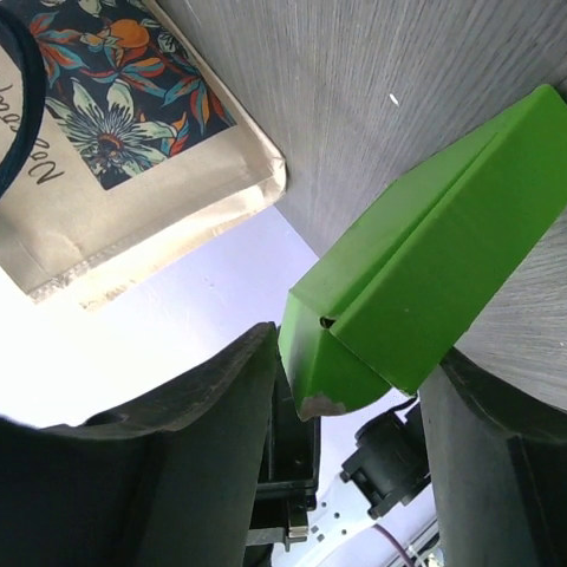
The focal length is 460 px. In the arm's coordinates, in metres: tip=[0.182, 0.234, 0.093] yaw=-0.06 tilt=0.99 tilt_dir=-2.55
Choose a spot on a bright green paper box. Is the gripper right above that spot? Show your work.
Bright green paper box: pixel (408, 278)
Going straight down, the gripper lands at: (523, 192)
Offset right in the picture ≈ 0.001 m
Offset up in the picture ≈ 0.039 m (measured in the arm's xy plane; from this camera angle, the point appears below the landing spot)
Picture right, in the arm's axes = (cos(yaw), sin(yaw)) = (cos(-0.06), sin(-0.06)) = (0.998, -0.060)
Picture up, in the arm's axes = (-sin(yaw), cos(yaw)) = (0.060, 0.998)
Move = offset right × picture right + offset up × picture up = 0.001 × (0.998, -0.060) + 0.039 × (0.060, 0.998) = (0.003, 0.039) m
Goal = tip + move = (0.182, 0.234) + (0.003, 0.039) = (0.185, 0.273) m
Distance to move = √(0.003² + 0.039²) = 0.039 m
Lined up (within 0.02 m)? 0.039 ≥ 0.02, so no
